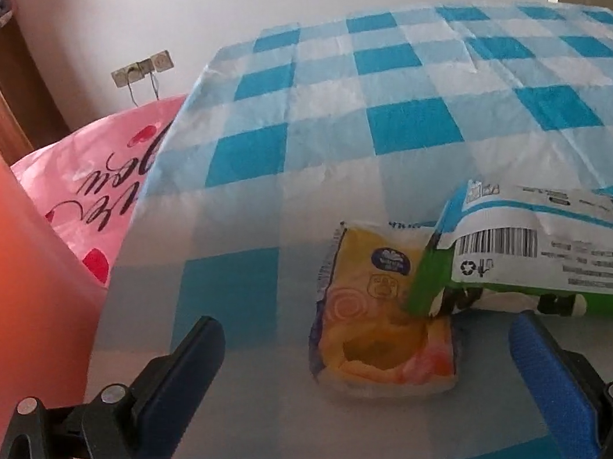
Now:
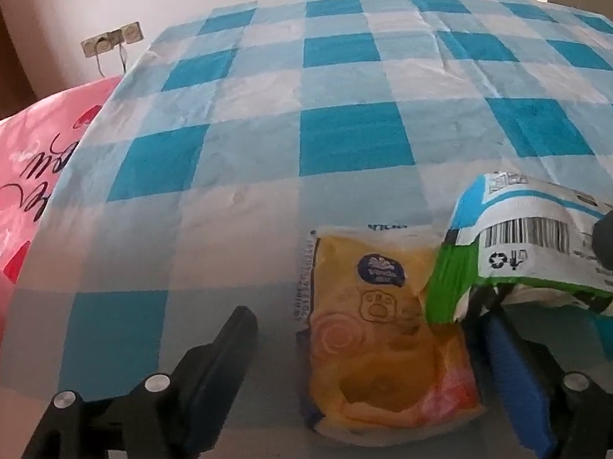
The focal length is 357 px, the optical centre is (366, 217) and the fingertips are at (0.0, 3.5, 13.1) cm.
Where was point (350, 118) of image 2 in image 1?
[408, 111]
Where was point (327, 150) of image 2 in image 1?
[395, 136]
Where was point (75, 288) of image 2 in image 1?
[185, 257]
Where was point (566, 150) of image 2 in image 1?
[581, 123]
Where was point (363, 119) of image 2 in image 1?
[418, 111]
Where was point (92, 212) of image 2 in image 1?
[191, 197]
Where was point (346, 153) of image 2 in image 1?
[410, 137]
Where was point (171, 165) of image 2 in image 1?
[262, 156]
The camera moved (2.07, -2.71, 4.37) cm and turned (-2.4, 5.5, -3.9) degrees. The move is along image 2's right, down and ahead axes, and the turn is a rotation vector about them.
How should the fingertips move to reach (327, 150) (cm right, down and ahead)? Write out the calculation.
Match in image 1: (395, 136)
Lens distortion: small
With the camera's turn undone = (395, 136) rotated by (2.4, -5.5, 3.9) degrees = (367, 121)
Parallax in x = 367 - 327 = 40 px
Pixels from centre = 367 - 366 = 1 px
Depth = (focal length × move right - pixels from centre × move ahead) / parallax = (357 × 2.07 - 1 × 4.37) / 40 = (738.99 - 4.37) / 40 = 734.62 / 40 = 18.4 cm
Right of the camera = (x - centre x) × depth / focal length = (327 - 366) × 18.4 / 357 = -2.0 cm
Down from the camera = (y - centre y) × depth / focal length = (150 - 217) × 18.4 / 357 = -3.5 cm
From the fingertips = (right, down, depth) - fingertips = (-2.0, -3.5, 18.4) - (0.0, 3.5, 13.1) = (-2.0, -7.0, 5.3) cm
Would closing now pinch that exact spot? no
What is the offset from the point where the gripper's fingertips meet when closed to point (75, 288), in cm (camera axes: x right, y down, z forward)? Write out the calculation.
Match in image 1: (185, 257)
Lens distortion: too large to triangulate
Estimated depth ≈ 12.7 cm
Right of the camera ≈ -14.0 cm
Down from the camera ≈ 3.4 cm
From the fingertips = (right, down, depth) - fingertips = (-14.0, 3.4, 12.7) - (0.0, 3.5, 13.1) = (-14.0, -0.1, -0.4) cm
Would closing now pinch that exact spot? no
